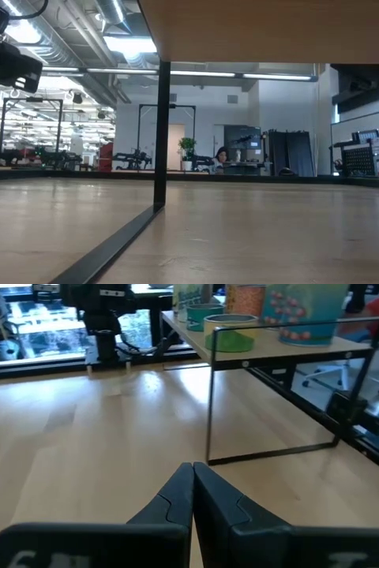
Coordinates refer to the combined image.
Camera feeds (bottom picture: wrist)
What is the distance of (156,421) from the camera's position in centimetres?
46.5

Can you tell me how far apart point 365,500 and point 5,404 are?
656mm

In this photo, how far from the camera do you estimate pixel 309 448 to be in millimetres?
402

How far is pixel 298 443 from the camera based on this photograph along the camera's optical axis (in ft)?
1.355

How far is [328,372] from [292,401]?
275.9cm

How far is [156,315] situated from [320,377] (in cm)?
237.2

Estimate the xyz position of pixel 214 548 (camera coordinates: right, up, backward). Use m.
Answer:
(0.007, -0.035, -0.072)

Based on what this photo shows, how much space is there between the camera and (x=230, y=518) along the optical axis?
0.203ft

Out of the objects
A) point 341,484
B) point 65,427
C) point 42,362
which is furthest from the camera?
point 42,362

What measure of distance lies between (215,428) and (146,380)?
276 millimetres

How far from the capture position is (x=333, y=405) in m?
0.442

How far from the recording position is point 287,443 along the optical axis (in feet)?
1.353

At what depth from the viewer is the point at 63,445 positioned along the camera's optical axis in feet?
1.299

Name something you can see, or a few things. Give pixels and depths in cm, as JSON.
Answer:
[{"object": "green-yellow can", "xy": [230, 341], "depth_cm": 30.3}]

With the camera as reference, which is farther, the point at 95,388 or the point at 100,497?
the point at 95,388

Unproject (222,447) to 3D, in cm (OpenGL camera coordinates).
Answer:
(5.1, -3.3, -40.0)

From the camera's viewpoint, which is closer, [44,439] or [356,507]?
[356,507]

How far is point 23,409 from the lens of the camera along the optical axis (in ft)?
1.640
